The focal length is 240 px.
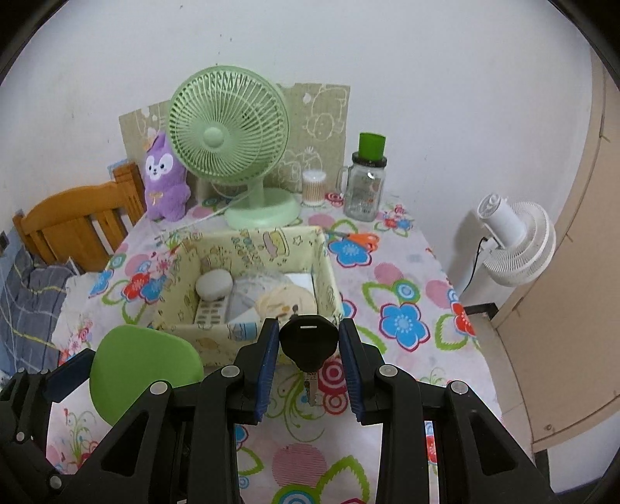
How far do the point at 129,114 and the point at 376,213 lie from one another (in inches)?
27.13

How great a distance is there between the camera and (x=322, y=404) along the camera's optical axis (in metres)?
0.246

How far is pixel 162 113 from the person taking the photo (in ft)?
1.388

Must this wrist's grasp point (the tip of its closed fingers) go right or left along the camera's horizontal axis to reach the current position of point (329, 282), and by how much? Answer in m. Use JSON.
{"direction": "right", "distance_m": 0.022}

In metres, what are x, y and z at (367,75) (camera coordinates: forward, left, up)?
(0.406, -0.135, 0.437)

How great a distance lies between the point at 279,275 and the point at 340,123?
40.1 cm

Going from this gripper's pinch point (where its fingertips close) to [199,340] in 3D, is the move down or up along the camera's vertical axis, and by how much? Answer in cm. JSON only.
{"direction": "down", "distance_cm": 3.7}

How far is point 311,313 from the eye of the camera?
0.296m

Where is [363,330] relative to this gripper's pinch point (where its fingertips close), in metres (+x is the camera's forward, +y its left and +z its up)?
(0.191, -0.076, -0.054)

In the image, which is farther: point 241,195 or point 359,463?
point 241,195

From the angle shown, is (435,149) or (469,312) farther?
(469,312)

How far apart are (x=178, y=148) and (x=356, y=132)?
0.406 metres

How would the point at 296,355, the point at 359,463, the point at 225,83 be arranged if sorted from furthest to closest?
the point at 225,83
the point at 359,463
the point at 296,355

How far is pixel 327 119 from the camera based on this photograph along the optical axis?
48.8 centimetres

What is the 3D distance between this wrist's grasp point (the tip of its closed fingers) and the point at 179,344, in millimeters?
78

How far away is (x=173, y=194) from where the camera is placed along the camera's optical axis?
480 mm

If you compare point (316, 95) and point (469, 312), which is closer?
point (316, 95)

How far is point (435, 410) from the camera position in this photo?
6.1 cm

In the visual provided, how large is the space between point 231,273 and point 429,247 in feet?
1.281

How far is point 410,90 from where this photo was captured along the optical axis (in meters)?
0.425

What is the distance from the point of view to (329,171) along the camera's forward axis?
0.582 metres

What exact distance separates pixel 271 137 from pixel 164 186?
0.315m

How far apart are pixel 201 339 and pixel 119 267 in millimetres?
365

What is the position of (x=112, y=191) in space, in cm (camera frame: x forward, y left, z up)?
(50.3, 58.0, 21.8)

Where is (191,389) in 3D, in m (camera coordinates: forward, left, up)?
(0.071, 0.043, -0.045)

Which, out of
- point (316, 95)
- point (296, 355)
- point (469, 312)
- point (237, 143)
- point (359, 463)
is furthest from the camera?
point (469, 312)

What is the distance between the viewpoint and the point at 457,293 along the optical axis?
730 mm
